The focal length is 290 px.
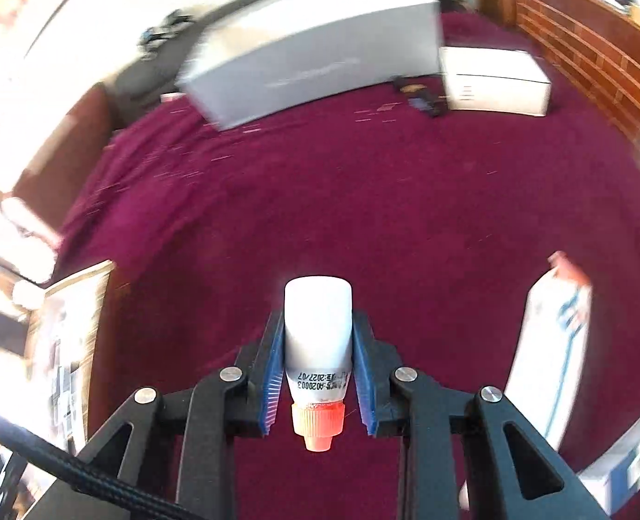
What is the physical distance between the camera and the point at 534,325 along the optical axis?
0.12 meters

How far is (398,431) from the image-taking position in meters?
0.07

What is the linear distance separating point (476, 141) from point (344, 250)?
155 mm

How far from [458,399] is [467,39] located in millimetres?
457

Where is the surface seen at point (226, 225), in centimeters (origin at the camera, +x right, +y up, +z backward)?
(-8.8, 3.2, -25.7)

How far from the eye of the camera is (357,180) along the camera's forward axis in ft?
0.76

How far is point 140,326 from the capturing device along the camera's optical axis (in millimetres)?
237

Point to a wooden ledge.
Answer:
(608,84)

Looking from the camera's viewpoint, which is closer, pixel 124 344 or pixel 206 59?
pixel 124 344

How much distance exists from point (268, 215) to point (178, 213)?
0.412 feet

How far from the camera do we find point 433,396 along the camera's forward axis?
0.07 m

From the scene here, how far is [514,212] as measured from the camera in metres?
0.17

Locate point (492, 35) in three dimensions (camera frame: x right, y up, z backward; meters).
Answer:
(0.271, 0.342, -0.275)

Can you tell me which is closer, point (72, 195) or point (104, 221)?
point (104, 221)

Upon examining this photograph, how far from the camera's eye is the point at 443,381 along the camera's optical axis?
143 mm

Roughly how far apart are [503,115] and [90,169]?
1678 millimetres

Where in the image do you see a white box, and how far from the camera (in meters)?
(492, 79), 0.189 meters

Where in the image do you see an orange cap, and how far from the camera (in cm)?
(318, 418), 9.1 cm

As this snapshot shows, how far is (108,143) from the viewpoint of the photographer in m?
1.19

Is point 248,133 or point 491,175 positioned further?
point 248,133
